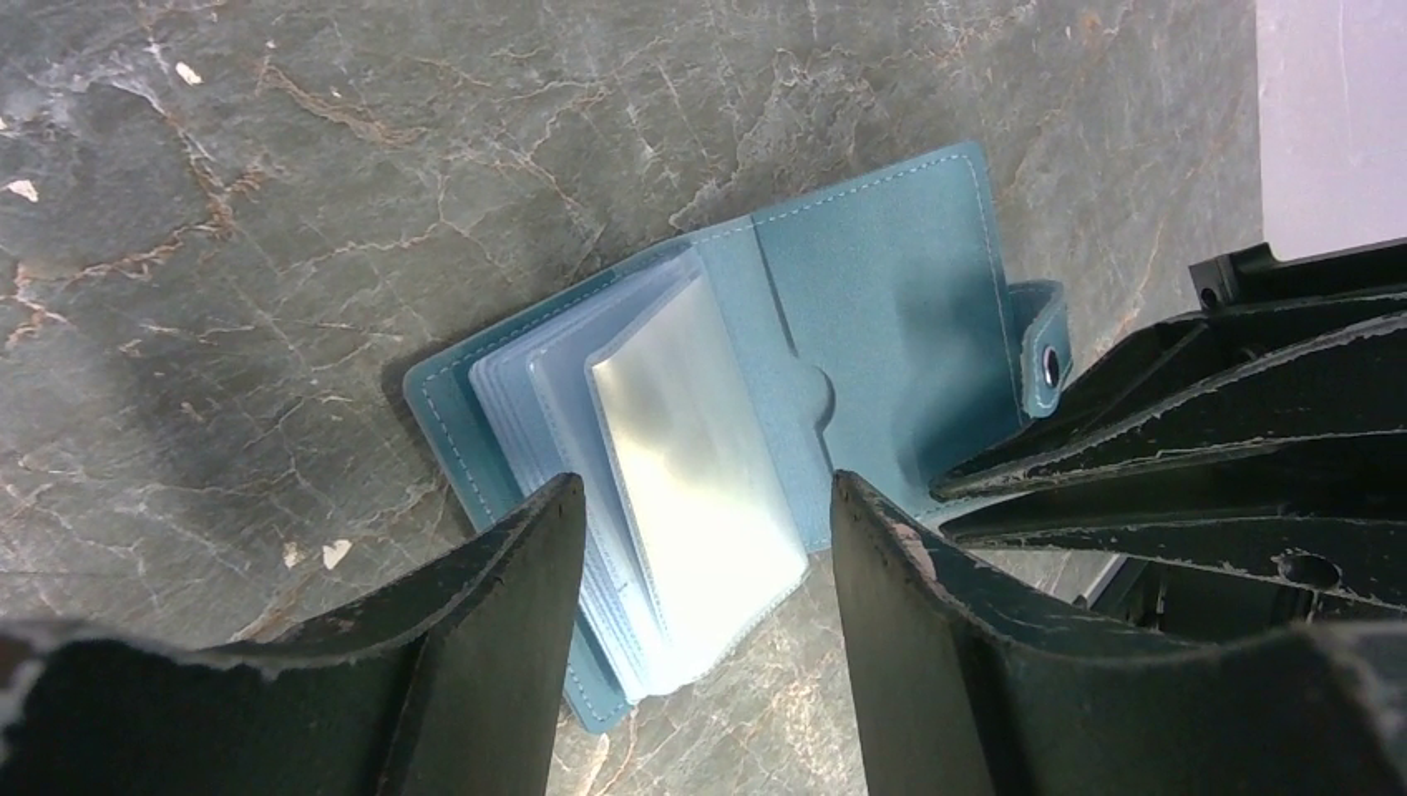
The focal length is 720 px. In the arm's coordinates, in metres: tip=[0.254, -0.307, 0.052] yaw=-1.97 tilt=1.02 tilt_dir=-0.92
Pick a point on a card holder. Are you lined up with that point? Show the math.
Card holder: at (891, 347)
Going straight down, the gripper lands at: (647, 477)
Gap right in the image ≈ 0.063 m
Gap up in the image ≈ 0.030 m
Image right, in the arm's axes = (cos(yaw), sin(yaw)) = (cos(-1.97), sin(-1.97)) = (-0.389, -0.921)
Image up, in the arm's axes = (-sin(yaw), cos(yaw)) = (0.921, -0.389)
Move = gap right · image right + gap up · image up = 0.063 · (-0.389, -0.921) + 0.030 · (0.921, -0.389) = (0.003, -0.070) m
Goal = tip + move = (0.254, -0.307) + (0.003, -0.070) = (0.257, -0.377) m
Distance to move = √(0.003² + (-0.070)²) = 0.070 m
Lined up (within 0.02 m)? 0.070 ≥ 0.02, so no
